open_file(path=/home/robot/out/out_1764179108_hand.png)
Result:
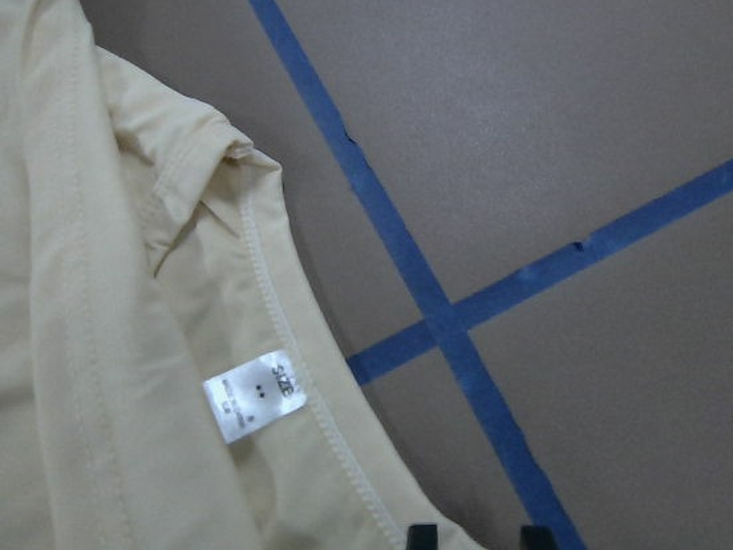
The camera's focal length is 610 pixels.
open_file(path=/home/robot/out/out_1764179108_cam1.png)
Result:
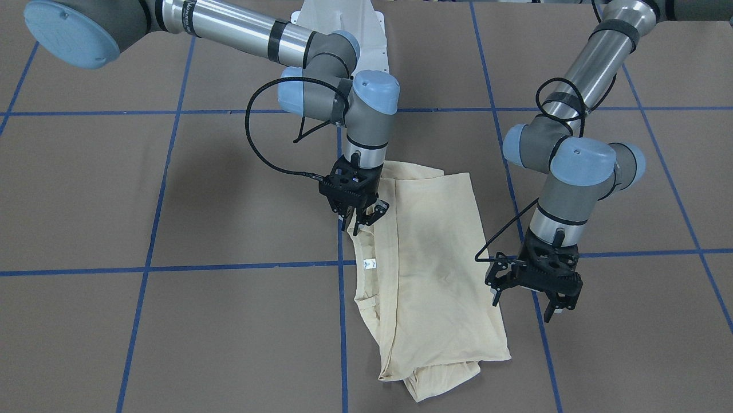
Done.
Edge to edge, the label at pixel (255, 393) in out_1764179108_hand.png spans 2.7 centimetres.
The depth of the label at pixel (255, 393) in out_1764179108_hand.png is 19.0 centimetres.
